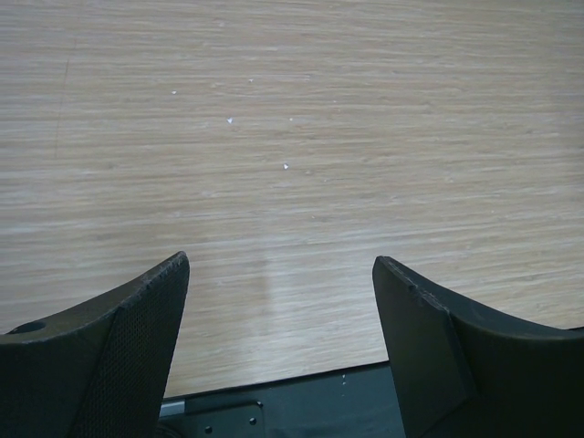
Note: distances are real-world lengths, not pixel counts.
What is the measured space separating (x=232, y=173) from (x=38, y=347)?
0.318 meters

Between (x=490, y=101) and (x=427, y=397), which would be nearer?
(x=427, y=397)

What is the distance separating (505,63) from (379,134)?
0.211 metres

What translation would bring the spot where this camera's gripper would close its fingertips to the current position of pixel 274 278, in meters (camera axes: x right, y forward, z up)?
(-0.015, 0.210, -0.039)

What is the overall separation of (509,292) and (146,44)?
0.483m

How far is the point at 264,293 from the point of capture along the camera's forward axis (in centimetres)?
35.5

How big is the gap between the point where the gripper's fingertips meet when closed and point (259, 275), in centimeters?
21.2

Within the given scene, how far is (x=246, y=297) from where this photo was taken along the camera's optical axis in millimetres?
351

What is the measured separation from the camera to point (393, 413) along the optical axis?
0.357 m

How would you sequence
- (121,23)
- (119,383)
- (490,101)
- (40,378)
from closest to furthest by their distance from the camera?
1. (40,378)
2. (119,383)
3. (121,23)
4. (490,101)

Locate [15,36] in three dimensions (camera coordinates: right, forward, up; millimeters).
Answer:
(-271, 346, 180)

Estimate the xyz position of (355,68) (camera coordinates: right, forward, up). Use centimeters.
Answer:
(7.2, 41.3, 17.6)

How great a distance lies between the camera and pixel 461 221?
410mm

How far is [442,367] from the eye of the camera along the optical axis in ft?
0.284

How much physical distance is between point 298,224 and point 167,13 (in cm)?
26.7

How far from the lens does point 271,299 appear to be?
13.98 inches

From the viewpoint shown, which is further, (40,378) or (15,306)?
(15,306)

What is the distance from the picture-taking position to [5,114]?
0.334m

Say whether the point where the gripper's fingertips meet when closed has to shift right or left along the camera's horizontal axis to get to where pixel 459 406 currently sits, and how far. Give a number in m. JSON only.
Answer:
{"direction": "right", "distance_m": 0.040}

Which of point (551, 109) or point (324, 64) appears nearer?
point (324, 64)

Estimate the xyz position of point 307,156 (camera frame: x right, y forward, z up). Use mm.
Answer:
(15, 385, 69)

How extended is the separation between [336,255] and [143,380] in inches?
11.37

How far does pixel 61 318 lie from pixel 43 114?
0.341 m

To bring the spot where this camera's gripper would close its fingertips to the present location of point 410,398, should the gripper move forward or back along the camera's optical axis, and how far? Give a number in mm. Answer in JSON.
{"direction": "back", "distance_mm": 41}

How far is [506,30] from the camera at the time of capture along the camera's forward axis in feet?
1.528

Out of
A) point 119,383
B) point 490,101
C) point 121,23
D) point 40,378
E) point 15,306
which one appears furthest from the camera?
point 490,101

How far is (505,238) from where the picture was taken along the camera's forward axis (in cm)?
41.8
